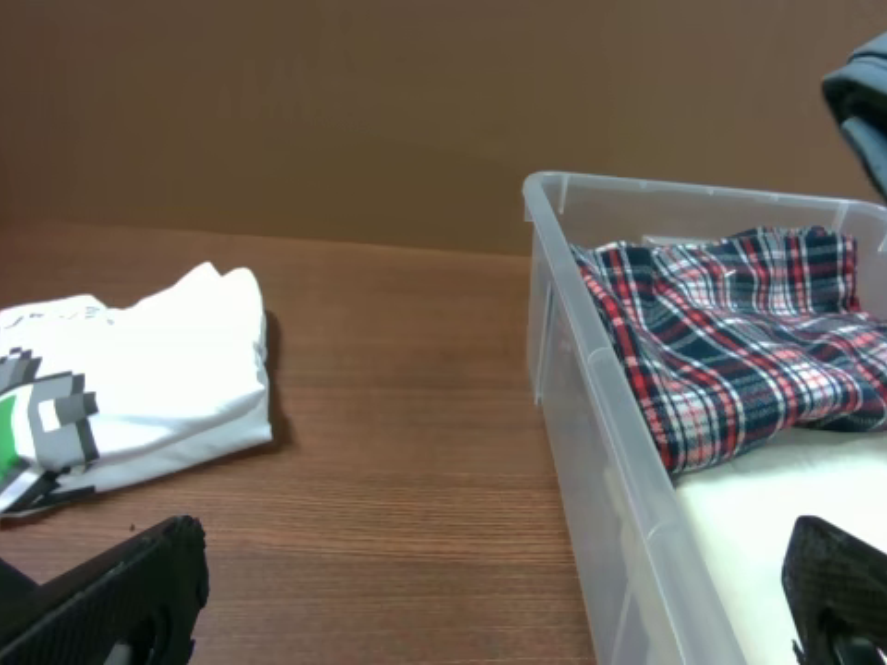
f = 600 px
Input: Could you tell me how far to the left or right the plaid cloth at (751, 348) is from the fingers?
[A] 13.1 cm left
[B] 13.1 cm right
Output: B
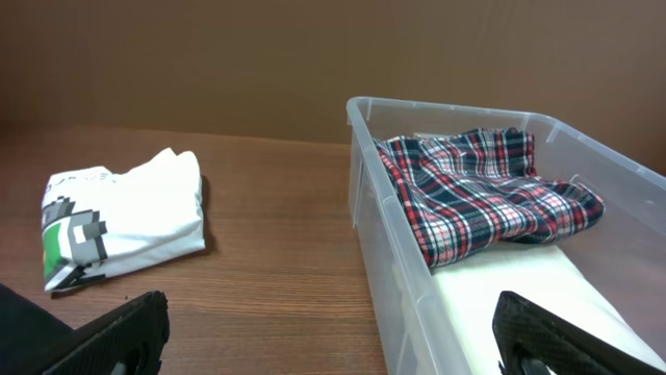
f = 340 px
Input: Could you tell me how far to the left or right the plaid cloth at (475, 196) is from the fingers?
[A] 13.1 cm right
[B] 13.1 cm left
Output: A
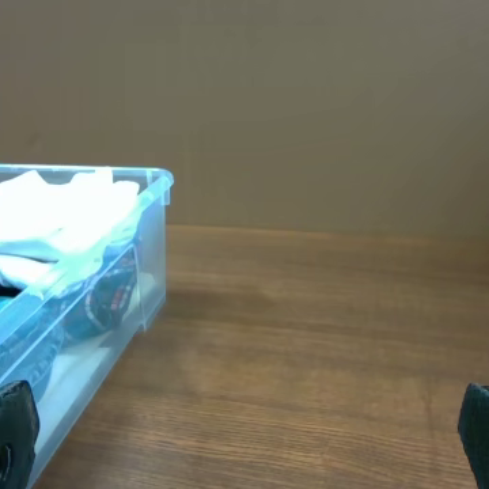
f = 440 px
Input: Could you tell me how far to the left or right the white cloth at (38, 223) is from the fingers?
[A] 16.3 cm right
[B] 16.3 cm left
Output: B
